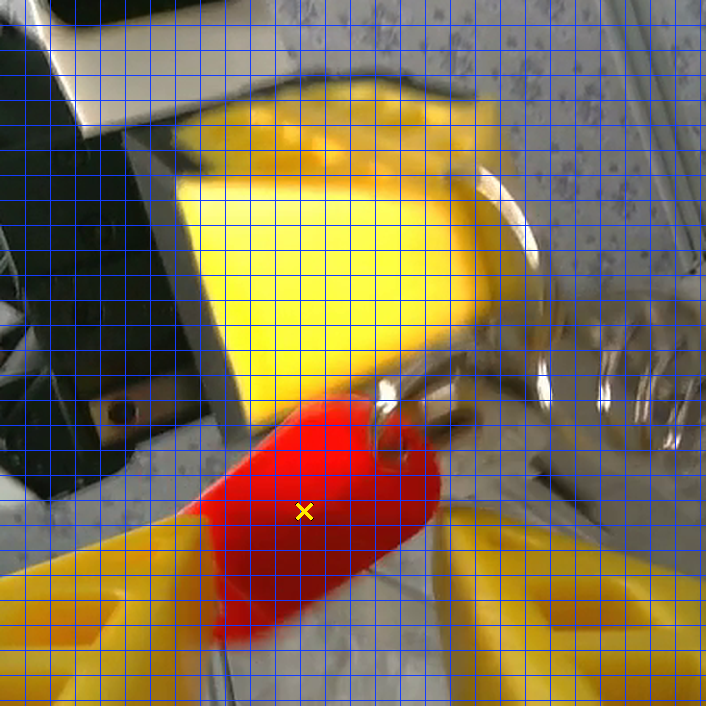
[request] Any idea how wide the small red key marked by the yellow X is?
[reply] 0.021 meters
